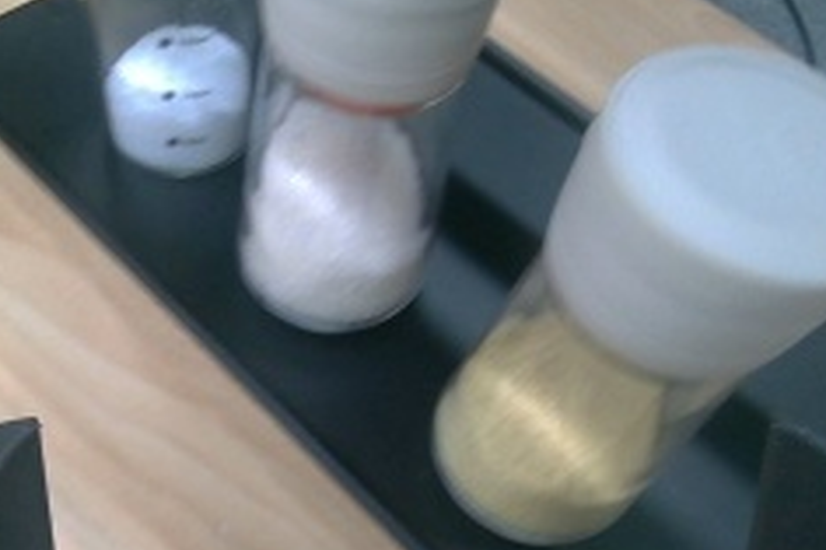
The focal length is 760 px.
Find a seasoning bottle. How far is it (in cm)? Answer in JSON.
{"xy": [740, 201], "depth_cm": 14.1}
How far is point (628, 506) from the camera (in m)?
0.240
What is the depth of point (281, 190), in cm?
23.5
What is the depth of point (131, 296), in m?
0.294
